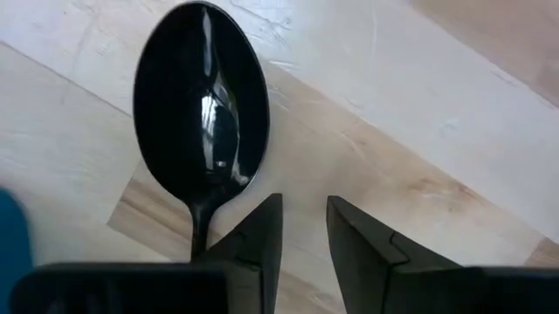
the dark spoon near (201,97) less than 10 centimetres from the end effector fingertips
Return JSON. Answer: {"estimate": true}
